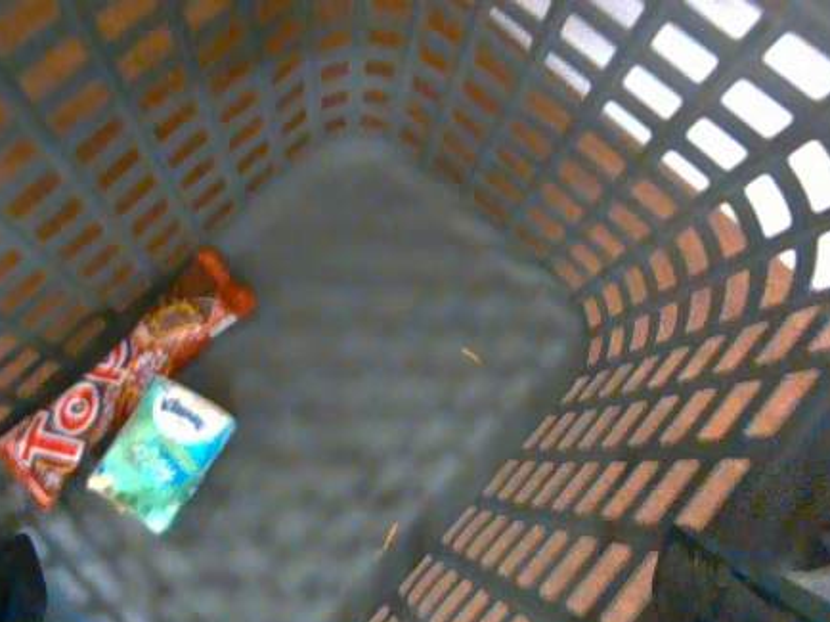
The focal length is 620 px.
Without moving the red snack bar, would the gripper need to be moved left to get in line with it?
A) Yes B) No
A
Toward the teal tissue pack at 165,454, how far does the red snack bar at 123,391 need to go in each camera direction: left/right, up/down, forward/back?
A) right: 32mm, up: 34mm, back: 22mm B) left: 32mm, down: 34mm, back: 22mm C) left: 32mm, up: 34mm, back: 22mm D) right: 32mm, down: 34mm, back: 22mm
D
